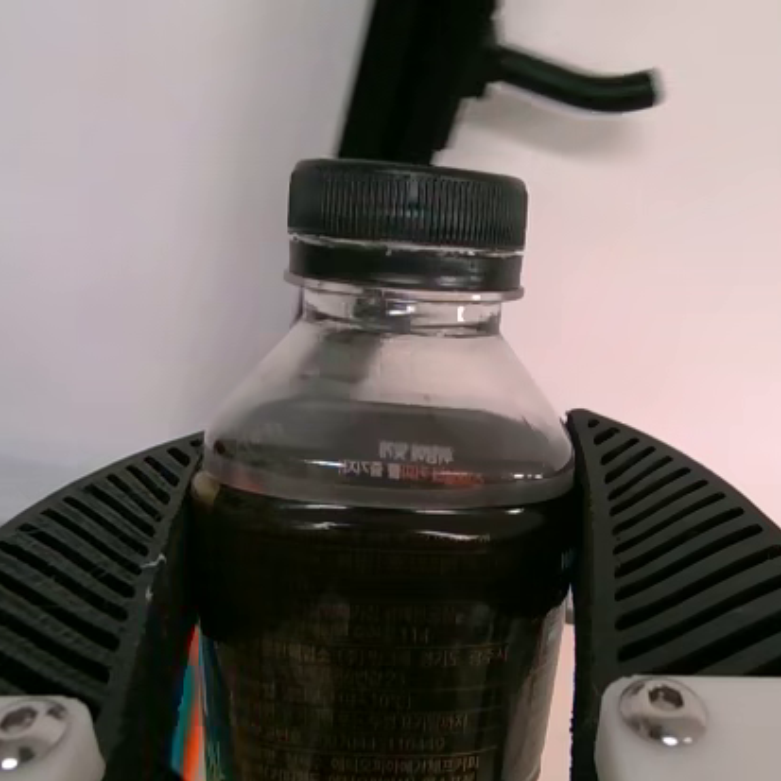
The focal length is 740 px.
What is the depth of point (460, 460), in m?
0.099
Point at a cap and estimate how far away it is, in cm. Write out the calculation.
Pixel: (371, 222)
Endpoints: (400, 285), (412, 165)
Span in pixels = √((412 − 400)² + (285 − 165)²) = 121 px
Real span ≈ 1.6 cm
Distance from the camera = focal length × real span / span in pixels = 740 × 1.6 / 121 = 9.8 cm
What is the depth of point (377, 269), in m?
0.103
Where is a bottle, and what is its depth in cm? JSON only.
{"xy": [384, 511], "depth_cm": 9.4}
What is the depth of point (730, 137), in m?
0.359
